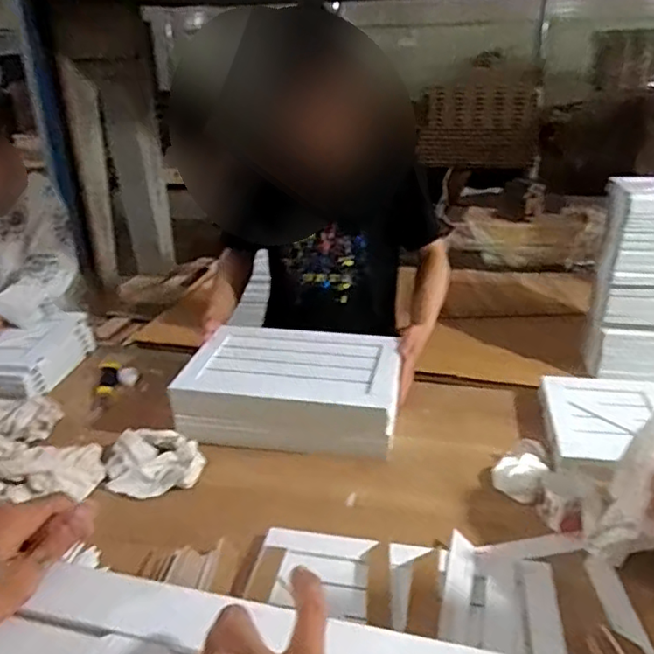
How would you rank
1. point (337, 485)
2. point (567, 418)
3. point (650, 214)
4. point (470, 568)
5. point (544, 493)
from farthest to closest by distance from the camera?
point (650, 214)
point (567, 418)
point (337, 485)
point (544, 493)
point (470, 568)

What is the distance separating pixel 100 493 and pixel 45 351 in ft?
1.630

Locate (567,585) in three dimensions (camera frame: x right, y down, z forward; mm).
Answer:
(337, 363, 845)

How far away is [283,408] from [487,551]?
0.437 m

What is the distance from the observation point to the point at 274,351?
130.0cm

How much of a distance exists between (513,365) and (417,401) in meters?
1.273

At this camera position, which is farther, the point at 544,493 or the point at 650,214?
the point at 650,214

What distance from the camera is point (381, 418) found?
1096 mm

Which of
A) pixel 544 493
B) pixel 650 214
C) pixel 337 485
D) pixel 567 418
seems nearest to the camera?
pixel 544 493

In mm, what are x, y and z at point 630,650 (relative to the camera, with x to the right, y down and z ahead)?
(381, 405, 754)

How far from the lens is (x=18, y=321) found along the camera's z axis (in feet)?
5.215

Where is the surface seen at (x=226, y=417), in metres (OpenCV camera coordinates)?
(-0.194, 0.174, 1.153)

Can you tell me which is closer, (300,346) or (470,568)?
(470,568)

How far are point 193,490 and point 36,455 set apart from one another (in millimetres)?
304

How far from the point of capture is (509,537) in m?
0.974

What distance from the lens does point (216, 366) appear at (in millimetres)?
1244

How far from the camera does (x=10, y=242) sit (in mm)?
1693

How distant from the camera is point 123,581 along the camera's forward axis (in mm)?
400

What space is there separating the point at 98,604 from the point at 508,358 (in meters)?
2.308

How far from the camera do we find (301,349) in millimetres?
1318

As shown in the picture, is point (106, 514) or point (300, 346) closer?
point (106, 514)

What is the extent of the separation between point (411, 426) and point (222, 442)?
0.404 meters

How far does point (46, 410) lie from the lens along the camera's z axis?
48.26 inches
